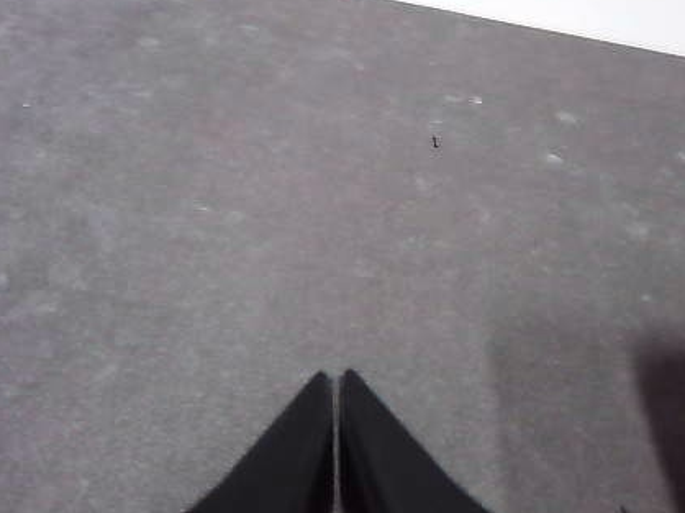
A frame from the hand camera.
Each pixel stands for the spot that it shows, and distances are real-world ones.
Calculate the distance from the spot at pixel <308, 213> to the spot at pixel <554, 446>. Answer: 17.1 centimeters
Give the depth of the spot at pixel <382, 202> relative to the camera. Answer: 41.4 centimeters
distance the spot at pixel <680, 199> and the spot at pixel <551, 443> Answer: 25.0 centimeters
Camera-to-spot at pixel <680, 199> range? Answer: 47.3 centimeters
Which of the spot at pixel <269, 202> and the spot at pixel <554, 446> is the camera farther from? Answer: the spot at pixel <269, 202>
